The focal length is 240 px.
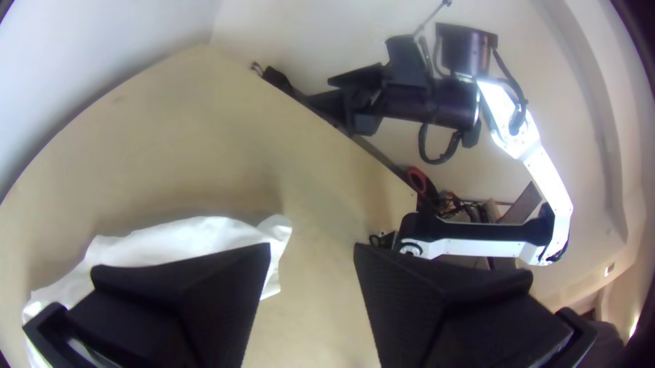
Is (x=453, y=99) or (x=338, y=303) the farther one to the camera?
(x=338, y=303)

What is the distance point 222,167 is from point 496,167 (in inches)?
85.91

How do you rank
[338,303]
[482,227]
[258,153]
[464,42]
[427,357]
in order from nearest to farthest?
[427,357]
[464,42]
[482,227]
[338,303]
[258,153]

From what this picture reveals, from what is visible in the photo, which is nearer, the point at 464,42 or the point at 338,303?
the point at 464,42

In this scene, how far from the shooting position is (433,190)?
2.100 meters

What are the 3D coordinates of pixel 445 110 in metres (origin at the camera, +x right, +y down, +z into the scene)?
(0.145, -0.085, 0.215)

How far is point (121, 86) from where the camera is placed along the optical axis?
350 millimetres

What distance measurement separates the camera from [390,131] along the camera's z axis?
1906 mm

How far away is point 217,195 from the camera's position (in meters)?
0.361

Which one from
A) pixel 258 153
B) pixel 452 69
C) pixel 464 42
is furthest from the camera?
pixel 258 153

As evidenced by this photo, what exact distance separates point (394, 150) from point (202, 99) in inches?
74.34

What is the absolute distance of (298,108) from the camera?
0.566 meters

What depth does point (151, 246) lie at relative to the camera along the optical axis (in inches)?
9.88

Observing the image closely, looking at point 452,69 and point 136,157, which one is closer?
point 452,69

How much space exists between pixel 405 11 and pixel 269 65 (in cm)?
110.0

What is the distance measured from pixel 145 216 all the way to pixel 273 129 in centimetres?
31.2

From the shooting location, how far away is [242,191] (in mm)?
385

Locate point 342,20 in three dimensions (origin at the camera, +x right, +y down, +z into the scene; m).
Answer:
(0.207, -1.116, 1.259)

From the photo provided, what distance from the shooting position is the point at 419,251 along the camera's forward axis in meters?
0.344

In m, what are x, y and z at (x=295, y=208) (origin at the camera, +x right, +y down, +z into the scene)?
(-0.027, 0.036, 0.419)

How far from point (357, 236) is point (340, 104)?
0.944ft

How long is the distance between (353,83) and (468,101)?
0.161m

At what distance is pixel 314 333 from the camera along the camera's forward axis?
31.8cm
